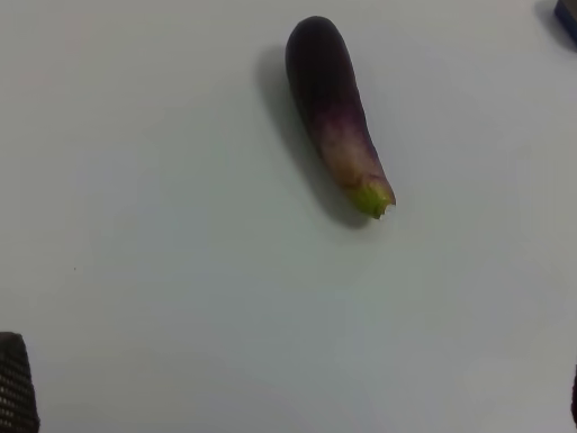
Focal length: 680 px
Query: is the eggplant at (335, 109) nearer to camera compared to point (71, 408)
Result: no
